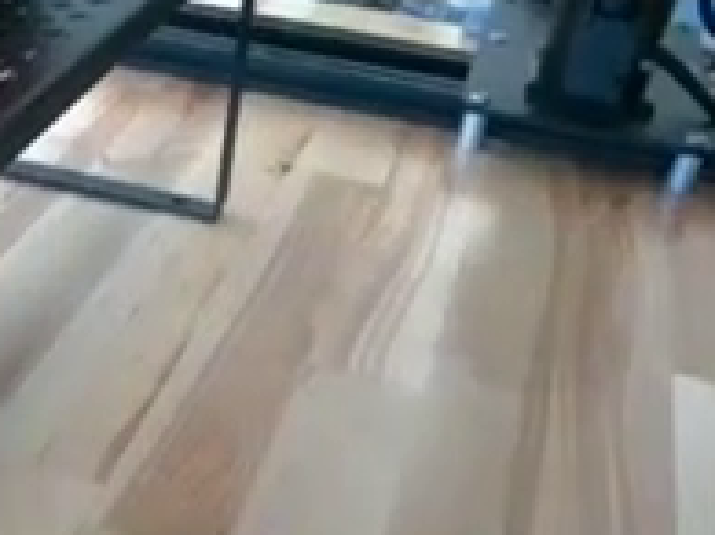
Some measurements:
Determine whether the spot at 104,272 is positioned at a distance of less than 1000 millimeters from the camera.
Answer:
yes
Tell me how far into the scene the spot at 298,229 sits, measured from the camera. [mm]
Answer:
545 millimeters
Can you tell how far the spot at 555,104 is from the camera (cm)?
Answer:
66.6 centimeters
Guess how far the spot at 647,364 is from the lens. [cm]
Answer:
49.0 centimeters
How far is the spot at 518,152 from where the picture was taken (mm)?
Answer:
662 millimeters
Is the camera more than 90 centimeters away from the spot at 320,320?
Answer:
no
